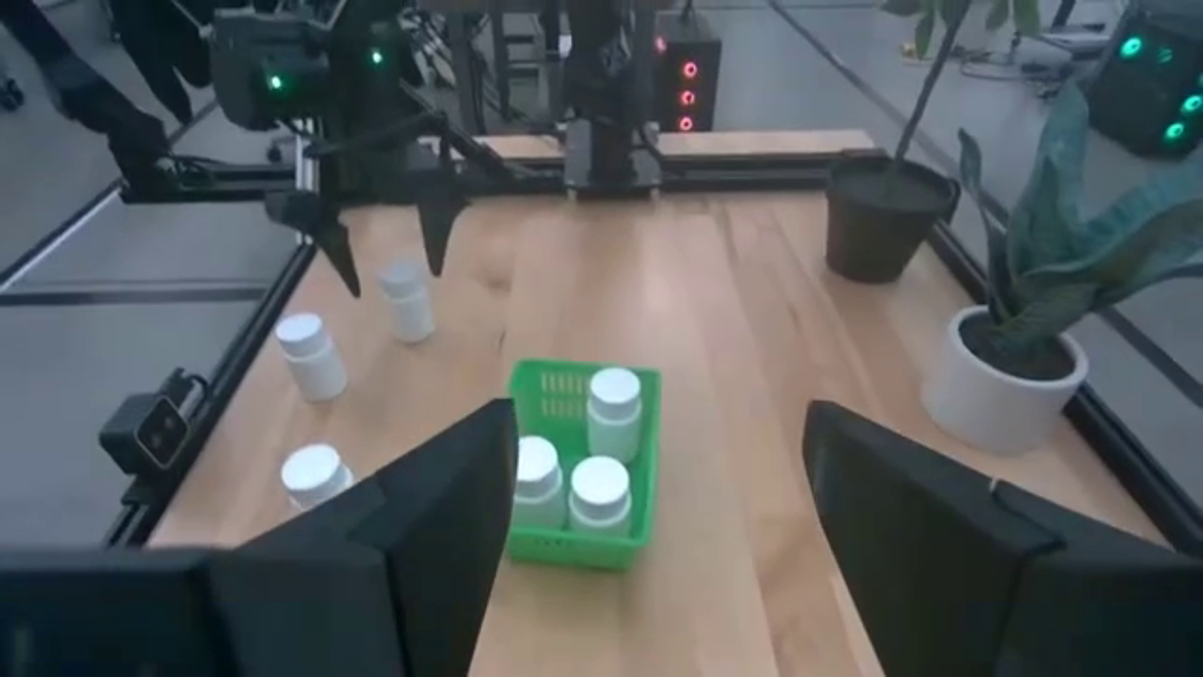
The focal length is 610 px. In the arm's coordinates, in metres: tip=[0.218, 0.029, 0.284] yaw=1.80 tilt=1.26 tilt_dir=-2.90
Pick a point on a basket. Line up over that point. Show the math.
Basket: at (549, 382)
Spot straight below the gripper: below the picture
Gap right in the picture: about -0.059 m
Gap up in the picture: about 0.290 m
Picture right, in the arm's axes = (cos(yaw), sin(yaw)) = (cos(1.80), sin(1.80)) = (-0.227, 0.974)
Picture up, in the arm's axes = (-sin(yaw), cos(yaw)) = (-0.974, -0.227)
Move = gap right * picture right + gap up * picture up = -0.059 * (-0.227, 0.974) + 0.290 * (-0.974, -0.227) = (-0.269, -0.123) m
New position = tip + move = (0.218, 0.029) + (-0.269, -0.123) = (-0.051, -0.094) m
Length of the move = sqrt((-0.269)^2 + (-0.123)^2) = 0.296 m
Already lined up (within 0.02 m)? 0.296 >= 0.02, so no
